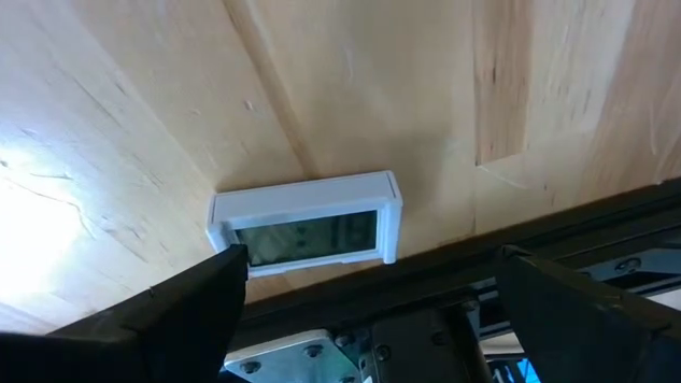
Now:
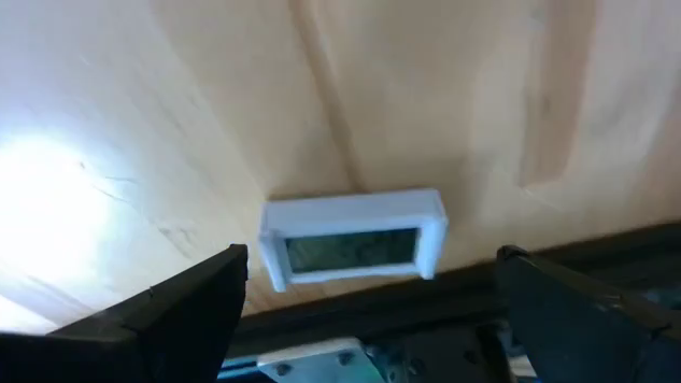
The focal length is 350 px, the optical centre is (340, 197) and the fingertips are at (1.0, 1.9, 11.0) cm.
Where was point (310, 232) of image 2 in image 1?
[263, 222]
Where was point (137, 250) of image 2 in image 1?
[83, 253]
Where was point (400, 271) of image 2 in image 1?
[363, 258]
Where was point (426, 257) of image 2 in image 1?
[386, 241]
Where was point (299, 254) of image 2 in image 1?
[253, 246]
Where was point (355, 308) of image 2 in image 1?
[321, 299]
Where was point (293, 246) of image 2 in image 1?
[245, 238]
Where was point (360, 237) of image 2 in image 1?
[315, 224]
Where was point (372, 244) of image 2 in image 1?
[329, 231]
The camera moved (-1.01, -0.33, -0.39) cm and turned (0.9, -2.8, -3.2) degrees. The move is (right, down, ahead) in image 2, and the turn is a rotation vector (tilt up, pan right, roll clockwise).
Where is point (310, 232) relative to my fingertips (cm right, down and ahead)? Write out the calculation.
In image 1: (263, 222)
Lens distortion: small
Corrected for the turn = (263, 222) rotated by (-0.9, 2.8, 3.2) degrees = (279, 223)
Parallax in x = 279 − 310 = -31 px
Pixels from centre = 279 − 340 = -61 px
Depth = (focal length × move right − pixels from centre × move ahead) / parallax = (350 × (-1.01) − (-61) × (-0.39)) / (-31) = (-353.5 − 23.79) / (-31) = -377.29 / (-31) = 12.2 cm
Right of the camera = (x − centre x) × depth / focal length = (310 − 340) × 12.2 / 350 = -1.0 cm
Down from the camera = (y − centre y) × depth / focal length = (232 − 197) × 12.2 / 350 = 1.2 cm
From the fingertips = (right, down, depth) − fingertips = (-1.0, 1.2, 12.2) − (1.0, 1.9, 11.0) = (-2.0, -0.7, 1.2) cm
Would closing now pinch that exact spot? maybe
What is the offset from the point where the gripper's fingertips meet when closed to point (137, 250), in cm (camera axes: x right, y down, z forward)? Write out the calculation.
In image 1: (83, 253)
Lens distortion: small
Corrected for the turn = (83, 253) rotated by (-0.9, 2.8, 3.2) degrees = (105, 243)
Parallax in x = 105 − 137 = -32 px
Pixels from centre = 105 − 340 = -235 px
Depth = (focal length × move right − pixels from centre × move ahead) / parallax = (350 × (-1.01) − (-235) × (-0.39)) / (-32) = (-353.5 − 91.65) / (-32) = -445.15 / (-32) = 13.9 cm
Right of the camera = (x − centre x) × depth / focal length = (137 − 340) × 13.9 / 350 = -8.1 cm
Down from the camera = (y − centre y) × depth / focal length = (250 − 197) × 13.9 / 350 = 2.1 cm
From the fingertips = (right, down, depth) − fingertips = (-8.1, 2.1, 13.9) − (1.0, 1.9, 11.0) = (-9.1, 0.2, 2.9) cm
Would closing now pinch that exact spot? no
